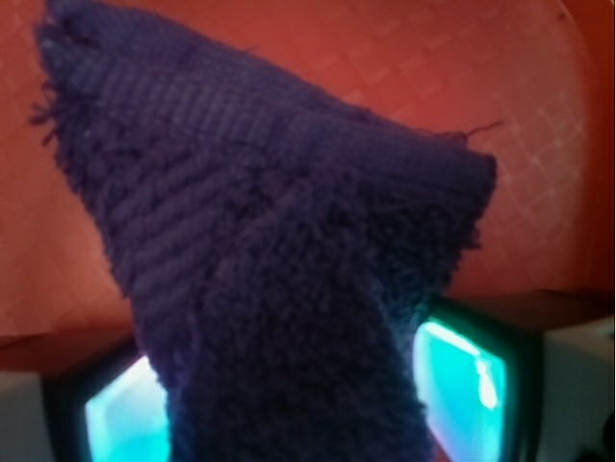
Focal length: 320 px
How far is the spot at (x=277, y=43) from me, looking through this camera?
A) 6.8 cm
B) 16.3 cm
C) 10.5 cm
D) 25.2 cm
A)
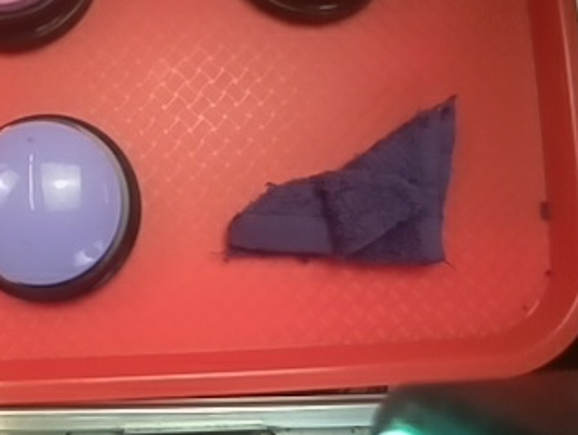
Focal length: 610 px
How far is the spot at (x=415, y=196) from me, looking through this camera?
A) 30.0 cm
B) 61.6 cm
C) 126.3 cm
A)
